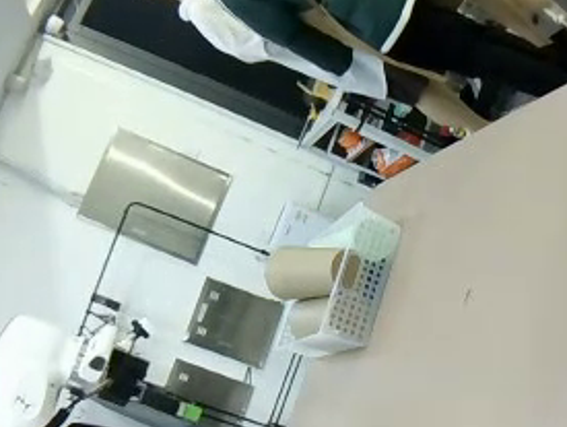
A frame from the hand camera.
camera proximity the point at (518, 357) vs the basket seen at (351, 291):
point at (518, 357)
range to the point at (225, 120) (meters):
4.5
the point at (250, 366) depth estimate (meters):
4.2
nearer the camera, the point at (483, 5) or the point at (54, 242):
point at (483, 5)
